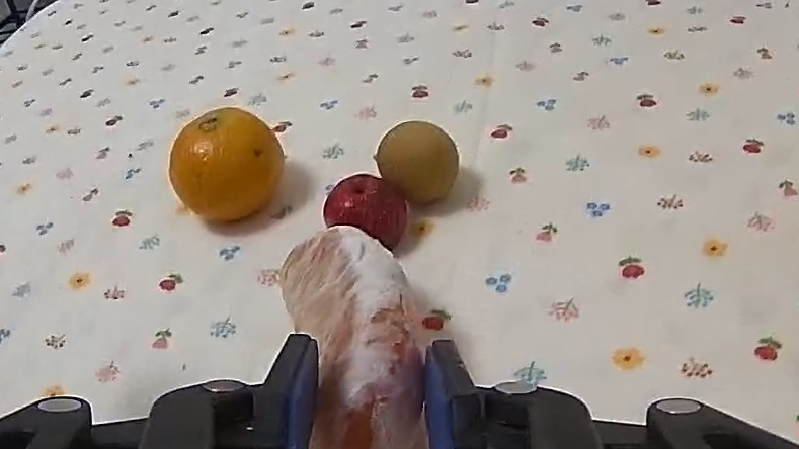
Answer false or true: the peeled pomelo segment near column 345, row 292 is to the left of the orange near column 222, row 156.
false
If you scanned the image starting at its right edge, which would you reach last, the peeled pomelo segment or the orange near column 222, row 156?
the orange
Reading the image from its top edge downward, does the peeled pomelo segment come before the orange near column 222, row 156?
no
